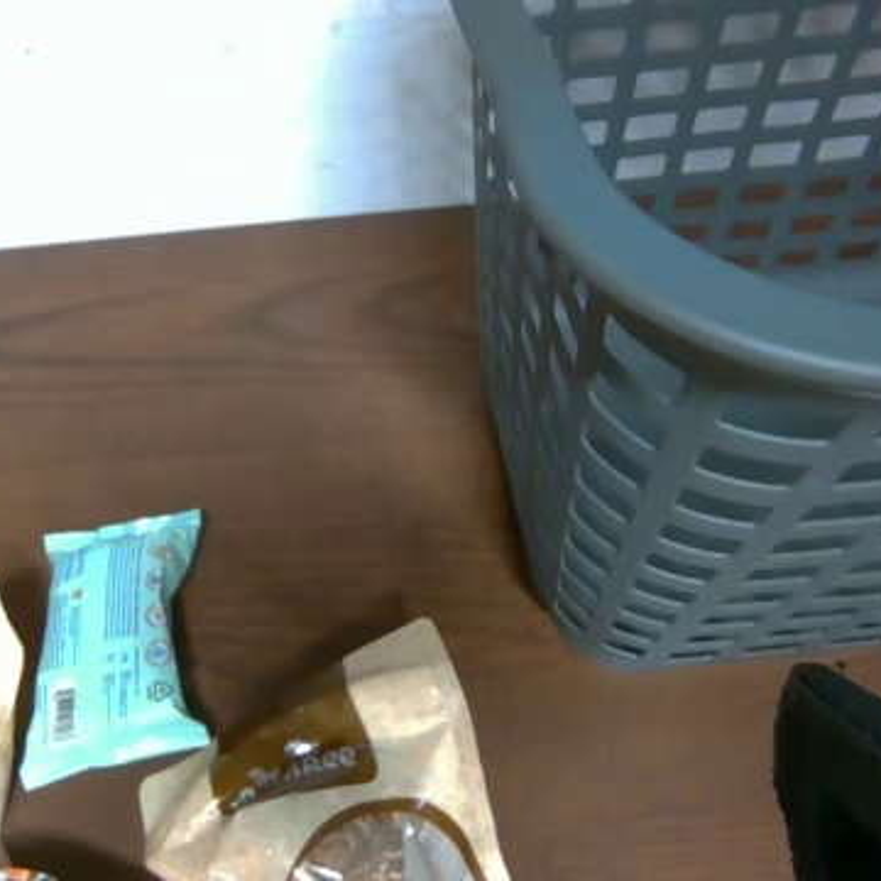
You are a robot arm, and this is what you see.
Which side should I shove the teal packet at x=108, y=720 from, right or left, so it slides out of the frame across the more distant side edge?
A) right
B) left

B

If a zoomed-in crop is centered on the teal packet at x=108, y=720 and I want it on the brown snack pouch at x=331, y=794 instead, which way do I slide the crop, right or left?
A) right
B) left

A

